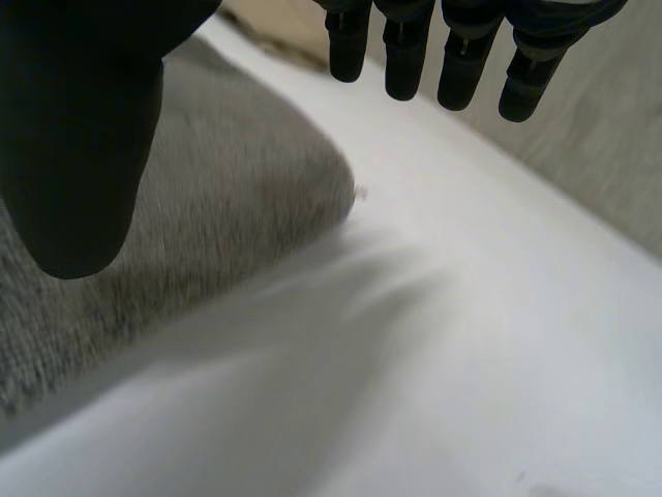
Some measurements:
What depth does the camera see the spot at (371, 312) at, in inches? 8.5 in
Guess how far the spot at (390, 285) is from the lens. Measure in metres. 0.240 m
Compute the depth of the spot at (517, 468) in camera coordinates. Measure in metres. 0.176 m
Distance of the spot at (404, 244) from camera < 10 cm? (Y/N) N
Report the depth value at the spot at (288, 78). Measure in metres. 0.458 m
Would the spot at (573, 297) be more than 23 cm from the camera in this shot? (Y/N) Y
